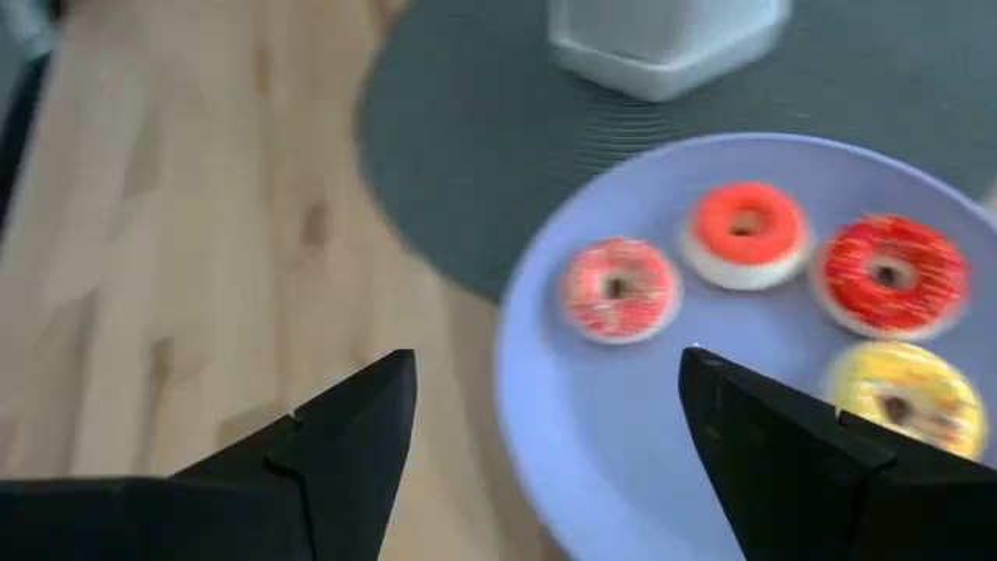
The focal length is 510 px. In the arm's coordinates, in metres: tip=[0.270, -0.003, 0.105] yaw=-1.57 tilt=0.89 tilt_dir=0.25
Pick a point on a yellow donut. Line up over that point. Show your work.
Yellow donut: pixel (904, 391)
Going straight down, the gripper lands at: (611, 459)
Gap right in the picture ≈ 0.103 m
Gap up in the picture ≈ 0.014 m
Picture right, in the arm's axes = (cos(yaw), sin(yaw)) = (cos(-1.57), sin(-1.57)) = (0.001, -1.000)
Picture up, in the arm's axes = (-sin(yaw), cos(yaw)) = (1.000, 0.001)
Move = gap right * picture right + gap up * picture up = 0.103 * (0.001, -1.000) + 0.014 * (1.000, 0.001) = (0.014, -0.103) m
New position = tip + move = (0.270, -0.003) + (0.014, -0.103) = (0.284, -0.106) m
Length of the move = sqrt(0.014^2 + (-0.103)^2) = 0.104 m
Lined up before moving (within 0.02 m)? 0.104 >= 0.02, so no
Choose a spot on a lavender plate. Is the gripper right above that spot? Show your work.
Lavender plate: pixel (655, 454)
Going straight down, the gripper lands at: (611, 459)
Gap right in the picture ≈ 0.018 m
Gap up in the picture ≈ 0.001 m
Picture right, in the arm's axes = (cos(yaw), sin(yaw)) = (cos(-1.57), sin(-1.57)) = (0.001, -1.000)
Picture up, in the arm's axes = (-sin(yaw), cos(yaw)) = (1.000, 0.001)
Move = gap right * picture right + gap up * picture up = 0.018 * (0.001, -1.000) + 0.001 * (1.000, 0.001) = (0.001, -0.018) m
New position = tip + move = (0.270, -0.003) + (0.001, -0.018) = (0.271, -0.021) m
Length of the move = sqrt(0.001^2 + (-0.018)^2) = 0.018 m
Lined up (within 0.02 m)? 0.018 < 0.02, so yes
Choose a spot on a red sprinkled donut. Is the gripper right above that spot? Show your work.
Red sprinkled donut: pixel (888, 276)
Going straight down, the gripper lands at: (611, 459)
Gap right in the picture ≈ 0.111 m
Gap up in the picture ≈ 0.056 m
Picture right, in the arm's axes = (cos(yaw), sin(yaw)) = (cos(-1.57), sin(-1.57)) = (0.001, -1.000)
Picture up, in the arm's axes = (-sin(yaw), cos(yaw)) = (1.000, 0.001)
Move = gap right * picture right + gap up * picture up = 0.111 * (0.001, -1.000) + 0.056 * (1.000, 0.001) = (0.056, -0.111) m
New position = tip + move = (0.270, -0.003) + (0.056, -0.111) = (0.326, -0.114) m
Length of the move = sqrt(0.056^2 + (-0.111)^2) = 0.124 m
Lined up (within 0.02 m)? 0.124 >= 0.02, so no
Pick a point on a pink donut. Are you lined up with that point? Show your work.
Pink donut: pixel (619, 289)
Going straight down, the gripper lands at: (611, 459)
Gap right in the picture ≈ 0.012 m
Gap up in the picture ≈ 0.068 m
Picture right, in the arm's axes = (cos(yaw), sin(yaw)) = (cos(-1.57), sin(-1.57)) = (0.001, -1.000)
Picture up, in the arm's axes = (-sin(yaw), cos(yaw)) = (1.000, 0.001)
Move = gap right * picture right + gap up * picture up = 0.012 * (0.001, -1.000) + 0.068 * (1.000, 0.001) = (0.068, -0.012) m
New position = tip + move = (0.270, -0.003) + (0.068, -0.012) = (0.338, -0.015) m
Length of the move = sqrt(0.068^2 + (-0.012)^2) = 0.069 m
Lined up (within 0.02 m)? 0.069 >= 0.02, so no
